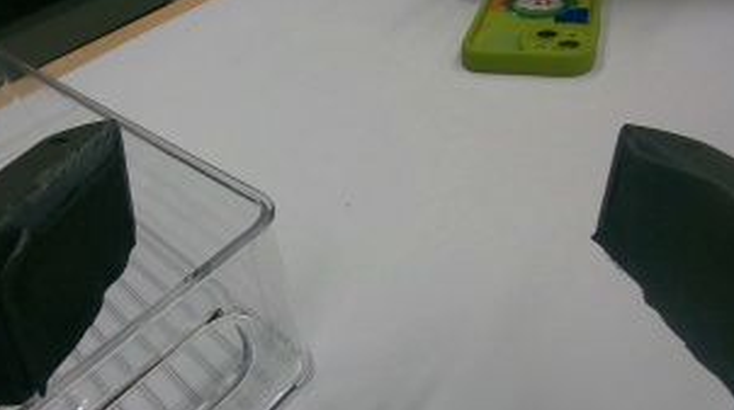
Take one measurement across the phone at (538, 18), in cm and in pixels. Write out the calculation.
Physical size ≈ 7.4 cm
Edge pixels: (475, 18), (599, 18)
Size in the image = 599 - 475 = 124 px
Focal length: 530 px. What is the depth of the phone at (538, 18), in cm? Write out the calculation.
Distance = focal length · physical size / size in the image = 530 · 7.4 / 124 = 31.6 cm
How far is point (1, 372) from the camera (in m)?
0.066
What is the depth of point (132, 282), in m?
0.227
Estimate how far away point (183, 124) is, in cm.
33.2
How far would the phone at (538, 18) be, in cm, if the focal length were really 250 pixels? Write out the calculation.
Distance = focal length · physical size / size in the image = 250 · 7.4 / 124 = 14.9 cm
